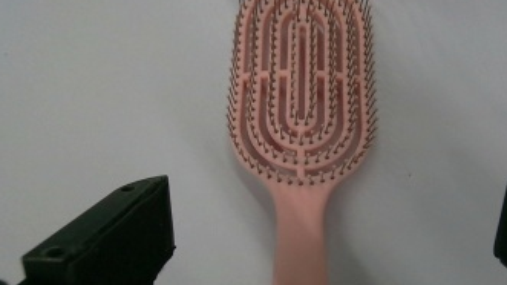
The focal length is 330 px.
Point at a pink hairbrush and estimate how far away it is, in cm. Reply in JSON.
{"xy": [300, 97], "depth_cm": 16.5}
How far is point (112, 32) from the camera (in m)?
0.185
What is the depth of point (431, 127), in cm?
17.4
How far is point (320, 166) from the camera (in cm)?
15.0
